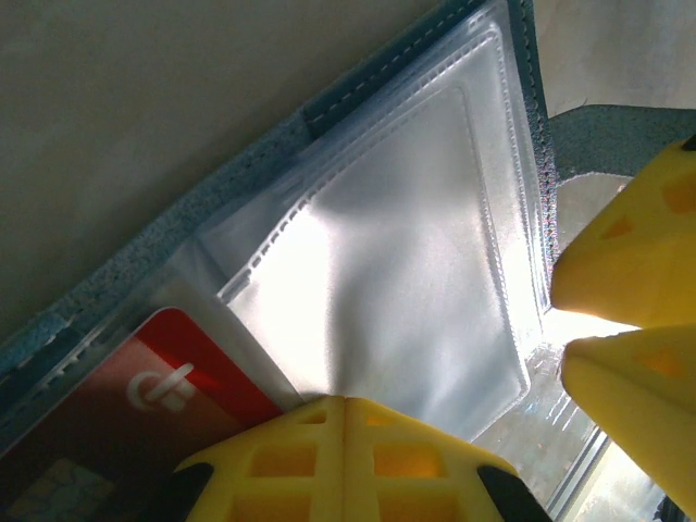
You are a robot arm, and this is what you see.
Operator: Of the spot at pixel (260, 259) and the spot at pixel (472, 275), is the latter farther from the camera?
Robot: Yes
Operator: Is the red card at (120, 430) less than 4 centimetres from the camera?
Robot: No
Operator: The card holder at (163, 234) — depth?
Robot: 6.2 centimetres.
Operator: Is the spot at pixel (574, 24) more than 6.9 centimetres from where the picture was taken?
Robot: Yes
